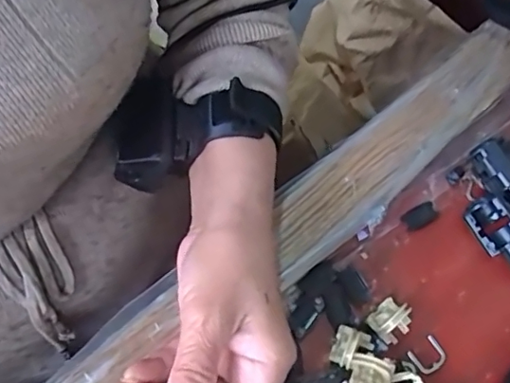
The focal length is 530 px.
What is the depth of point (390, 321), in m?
0.293
